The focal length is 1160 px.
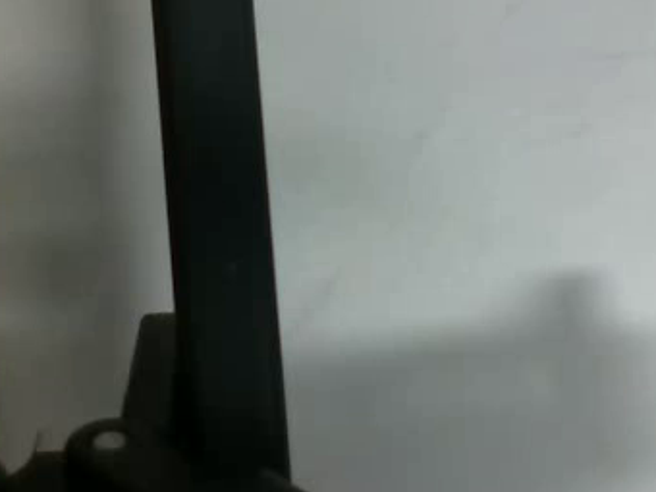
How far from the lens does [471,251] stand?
245mm

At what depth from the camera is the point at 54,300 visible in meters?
0.229

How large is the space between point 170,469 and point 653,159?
0.517ft

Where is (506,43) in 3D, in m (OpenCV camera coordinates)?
(0.037, -0.042, 0.245)

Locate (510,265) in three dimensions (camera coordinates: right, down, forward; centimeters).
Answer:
(3.8, 0.4, 24.7)

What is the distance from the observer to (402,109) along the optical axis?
0.789 feet

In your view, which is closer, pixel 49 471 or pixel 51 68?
pixel 49 471

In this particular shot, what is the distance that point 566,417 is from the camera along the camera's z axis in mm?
249

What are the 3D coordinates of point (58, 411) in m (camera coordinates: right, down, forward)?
(-0.054, 0.033, 0.231)

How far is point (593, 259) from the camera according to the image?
0.250 m

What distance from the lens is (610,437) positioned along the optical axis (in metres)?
0.250

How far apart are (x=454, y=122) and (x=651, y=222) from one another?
0.047 meters

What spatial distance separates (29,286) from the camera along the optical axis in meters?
0.228

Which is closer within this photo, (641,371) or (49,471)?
(49,471)

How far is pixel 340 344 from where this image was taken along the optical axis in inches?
9.49

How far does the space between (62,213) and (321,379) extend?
63 mm

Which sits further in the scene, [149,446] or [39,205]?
[39,205]

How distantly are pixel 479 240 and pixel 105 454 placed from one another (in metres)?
0.131

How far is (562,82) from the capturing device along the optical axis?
0.249 meters

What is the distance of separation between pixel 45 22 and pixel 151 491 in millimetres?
132
